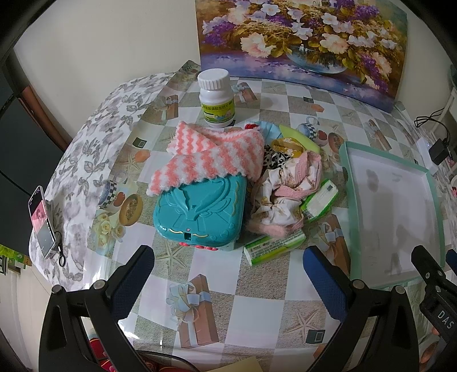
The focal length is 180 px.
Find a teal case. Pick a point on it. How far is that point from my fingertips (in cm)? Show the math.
Where the fingertips would meet: at (227, 242), depth ~ 13.1 cm
Teal case: at (197, 213), depth ~ 14.8 cm
Ahead = object depth - fingertip depth = 14.8 - 13.1 = 1.7 cm
Right of the fingertips ~ -2.6 cm
Down from the fingertips ~ -2.0 cm
Total distance = sqrt(ahead**2 + right**2 + down**2) = sqrt(1.7**2 + (-2.6)**2 + (-2.0)**2) = 3.7 cm
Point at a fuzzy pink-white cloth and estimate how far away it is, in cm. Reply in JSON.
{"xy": [203, 152], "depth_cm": 17.3}
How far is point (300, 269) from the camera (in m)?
0.20
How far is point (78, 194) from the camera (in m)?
0.28
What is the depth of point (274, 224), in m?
0.17
